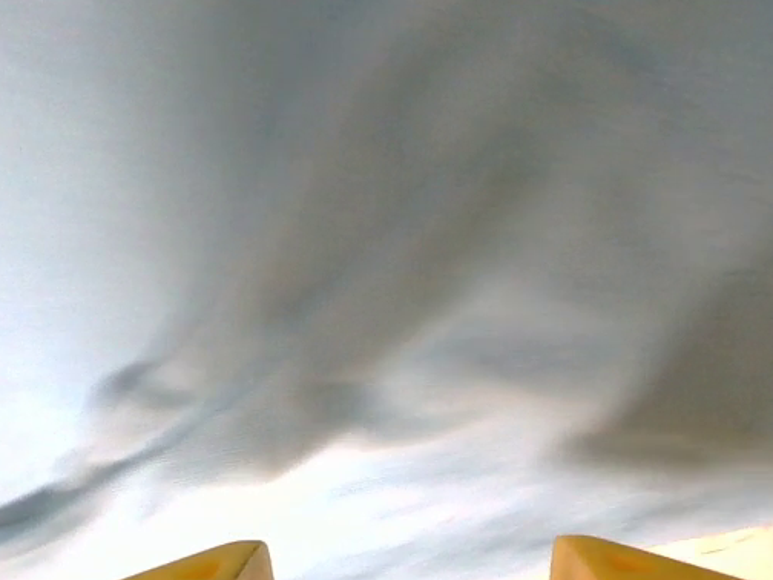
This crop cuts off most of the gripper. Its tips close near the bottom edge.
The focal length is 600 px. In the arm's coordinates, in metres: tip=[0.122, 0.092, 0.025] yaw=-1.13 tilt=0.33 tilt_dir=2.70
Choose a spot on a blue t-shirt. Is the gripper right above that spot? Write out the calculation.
Blue t-shirt: at (371, 244)
Going straight down, the gripper lands at: (443, 447)
Error right in the image ≈ -0.011 m
Error up in the image ≈ 0.042 m
Image right, in the arm's axes = (cos(yaw), sin(yaw)) = (cos(-1.13), sin(-1.13)) = (0.427, -0.904)
Image up, in the arm's axes = (-sin(yaw), cos(yaw)) = (0.904, 0.427)
Move = error right * image right + error up * image up = -0.011 * (0.427, -0.904) + 0.042 * (0.904, 0.427) = (0.033, 0.028) m
Goal = tip + move = (0.122, 0.092) + (0.033, 0.028) = (0.155, 0.120) m
Length of the move = sqrt(0.033^2 + 0.028^2) = 0.043 m
Lined up (within 0.02 m)? 0.043 >= 0.02, so no
